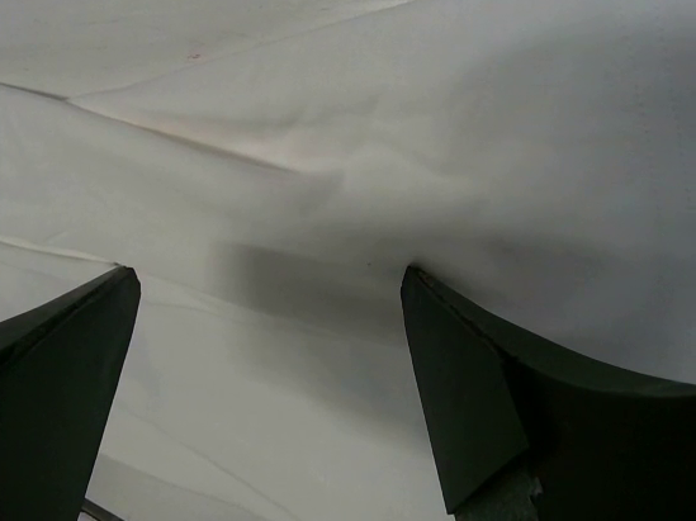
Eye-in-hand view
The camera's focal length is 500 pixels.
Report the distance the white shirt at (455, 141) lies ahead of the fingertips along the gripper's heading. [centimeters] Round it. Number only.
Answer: 3
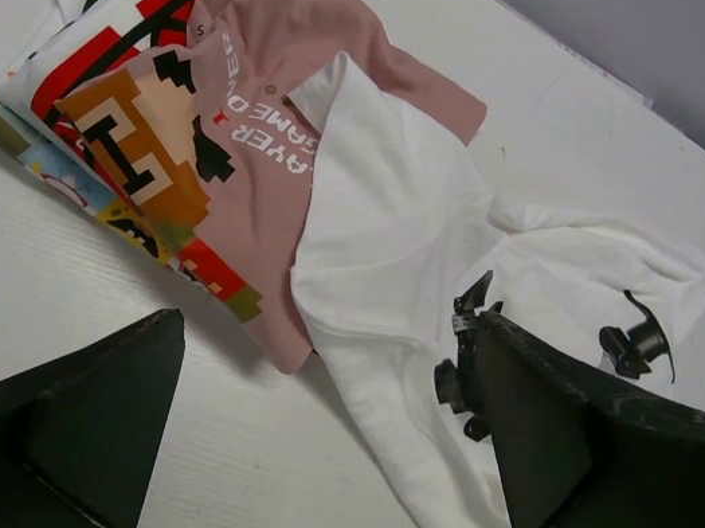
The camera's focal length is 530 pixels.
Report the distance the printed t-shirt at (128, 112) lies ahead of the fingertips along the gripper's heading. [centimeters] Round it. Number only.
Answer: 16
